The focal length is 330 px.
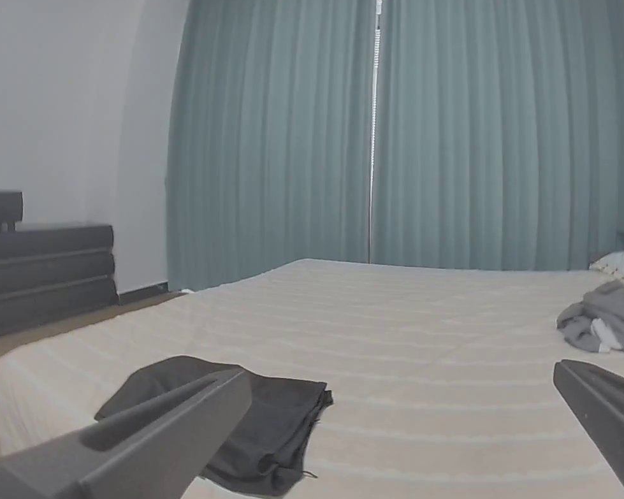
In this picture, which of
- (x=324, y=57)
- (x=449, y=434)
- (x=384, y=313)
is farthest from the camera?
(x=324, y=57)

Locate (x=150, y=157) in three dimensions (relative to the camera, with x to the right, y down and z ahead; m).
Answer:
(-1.246, -0.656, 2.404)

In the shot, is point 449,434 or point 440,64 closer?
point 449,434

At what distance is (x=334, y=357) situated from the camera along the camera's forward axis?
667 mm

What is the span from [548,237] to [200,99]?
2583 mm

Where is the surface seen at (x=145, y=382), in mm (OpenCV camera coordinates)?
(-276, 214, 516)

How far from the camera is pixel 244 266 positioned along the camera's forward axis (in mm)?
2381

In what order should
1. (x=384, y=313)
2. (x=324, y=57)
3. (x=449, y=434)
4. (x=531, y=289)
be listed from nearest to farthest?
(x=449, y=434) < (x=384, y=313) < (x=531, y=289) < (x=324, y=57)

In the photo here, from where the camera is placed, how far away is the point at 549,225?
5.061 ft

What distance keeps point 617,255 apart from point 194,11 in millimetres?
3390

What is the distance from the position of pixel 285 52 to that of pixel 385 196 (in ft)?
3.977

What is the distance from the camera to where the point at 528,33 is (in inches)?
55.34

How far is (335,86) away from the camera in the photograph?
193.6 cm

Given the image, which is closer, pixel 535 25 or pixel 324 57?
pixel 535 25

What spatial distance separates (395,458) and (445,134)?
5.734 ft

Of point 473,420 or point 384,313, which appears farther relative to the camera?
point 384,313

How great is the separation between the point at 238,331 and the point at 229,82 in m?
2.056

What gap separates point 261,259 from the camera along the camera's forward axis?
7.607 ft

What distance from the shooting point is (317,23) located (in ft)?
6.342

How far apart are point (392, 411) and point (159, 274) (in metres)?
2.505

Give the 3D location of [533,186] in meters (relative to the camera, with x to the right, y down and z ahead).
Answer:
(1.223, -0.335, 1.545)

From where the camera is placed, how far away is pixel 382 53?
5.846 ft

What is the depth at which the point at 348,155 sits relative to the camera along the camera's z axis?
77.30 inches
